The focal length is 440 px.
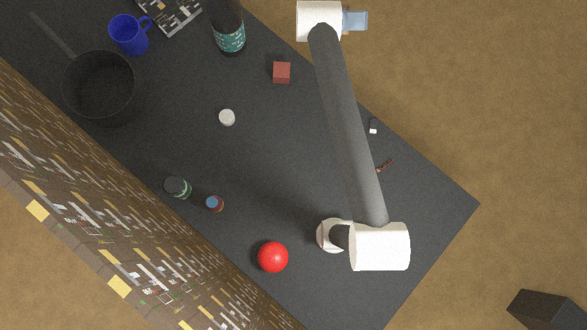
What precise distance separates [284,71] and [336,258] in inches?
22.21

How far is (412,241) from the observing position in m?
1.279

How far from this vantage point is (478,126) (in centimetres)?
218.4

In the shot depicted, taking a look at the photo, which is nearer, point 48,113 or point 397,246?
point 397,246

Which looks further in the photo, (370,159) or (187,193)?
(187,193)

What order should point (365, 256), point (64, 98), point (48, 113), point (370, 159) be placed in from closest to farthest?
point (365, 256) → point (370, 159) → point (64, 98) → point (48, 113)

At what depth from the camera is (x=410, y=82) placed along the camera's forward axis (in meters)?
2.209

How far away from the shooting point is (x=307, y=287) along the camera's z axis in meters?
1.245

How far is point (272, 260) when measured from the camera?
1.178 meters

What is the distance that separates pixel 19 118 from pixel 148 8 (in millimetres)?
490

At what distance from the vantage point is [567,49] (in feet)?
7.456

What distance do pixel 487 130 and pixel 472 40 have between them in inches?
18.58

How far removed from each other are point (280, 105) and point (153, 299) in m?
0.721

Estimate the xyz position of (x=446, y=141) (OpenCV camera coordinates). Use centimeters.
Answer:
(74.6, -11.3, 216.3)

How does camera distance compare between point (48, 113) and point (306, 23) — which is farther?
point (48, 113)

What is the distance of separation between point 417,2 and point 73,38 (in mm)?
1675

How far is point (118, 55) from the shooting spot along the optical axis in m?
1.239

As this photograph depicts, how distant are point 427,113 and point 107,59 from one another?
59.04 inches

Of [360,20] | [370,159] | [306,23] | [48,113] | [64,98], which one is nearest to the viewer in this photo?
[370,159]

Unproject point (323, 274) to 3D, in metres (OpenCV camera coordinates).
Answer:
(0.084, 0.308, 1.253)

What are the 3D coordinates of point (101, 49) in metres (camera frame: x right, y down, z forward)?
(-0.527, -0.318, 1.221)

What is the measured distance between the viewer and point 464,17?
2.281 metres

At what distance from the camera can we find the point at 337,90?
0.769 metres
